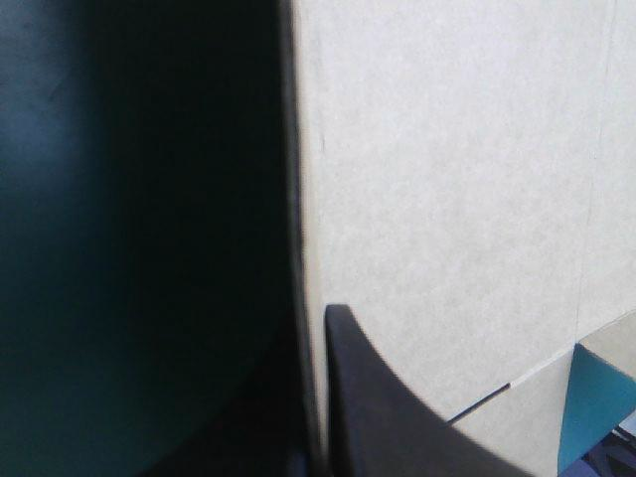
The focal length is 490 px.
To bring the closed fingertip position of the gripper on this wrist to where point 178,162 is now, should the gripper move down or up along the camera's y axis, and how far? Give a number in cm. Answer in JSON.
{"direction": "up", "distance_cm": 4.6}

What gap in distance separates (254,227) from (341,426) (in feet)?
0.277

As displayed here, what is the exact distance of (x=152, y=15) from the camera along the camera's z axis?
0.122 m

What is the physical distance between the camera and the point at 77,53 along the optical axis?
0.378 ft

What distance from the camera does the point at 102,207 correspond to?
0.413 ft

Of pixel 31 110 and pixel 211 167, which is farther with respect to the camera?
pixel 211 167

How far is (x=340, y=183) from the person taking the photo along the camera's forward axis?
0.545 feet

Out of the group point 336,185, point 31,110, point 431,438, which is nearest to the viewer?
point 431,438

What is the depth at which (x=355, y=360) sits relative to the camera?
3.53 inches

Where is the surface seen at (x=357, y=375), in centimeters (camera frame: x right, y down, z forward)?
(0.7, 2.8, 8.5)

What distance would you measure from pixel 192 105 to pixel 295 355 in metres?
0.075

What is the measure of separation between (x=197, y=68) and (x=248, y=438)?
3.81 inches

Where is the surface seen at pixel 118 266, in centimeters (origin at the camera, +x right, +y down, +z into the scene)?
(-5.2, 1.4, 13.1)

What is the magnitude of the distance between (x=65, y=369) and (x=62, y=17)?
0.087 m

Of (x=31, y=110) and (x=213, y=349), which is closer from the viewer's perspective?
(x=31, y=110)

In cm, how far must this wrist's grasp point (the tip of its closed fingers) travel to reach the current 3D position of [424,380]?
11.7

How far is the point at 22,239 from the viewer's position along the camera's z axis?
0.118 m

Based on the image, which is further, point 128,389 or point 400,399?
point 128,389

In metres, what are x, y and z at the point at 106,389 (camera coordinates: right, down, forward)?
(-0.057, 0.048, 0.137)

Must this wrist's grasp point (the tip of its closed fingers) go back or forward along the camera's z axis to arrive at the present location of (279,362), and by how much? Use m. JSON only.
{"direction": "back", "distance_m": 0.030}

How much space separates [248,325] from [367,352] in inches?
2.89

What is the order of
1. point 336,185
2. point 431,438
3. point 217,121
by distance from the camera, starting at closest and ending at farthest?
point 431,438 → point 217,121 → point 336,185

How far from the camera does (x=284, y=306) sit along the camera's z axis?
0.165 m

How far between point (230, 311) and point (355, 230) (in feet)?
0.171

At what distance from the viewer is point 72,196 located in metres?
0.121

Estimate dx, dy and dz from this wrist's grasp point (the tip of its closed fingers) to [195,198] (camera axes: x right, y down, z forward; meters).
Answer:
(-0.035, -0.036, 0.019)

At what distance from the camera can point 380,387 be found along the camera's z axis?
0.081 m
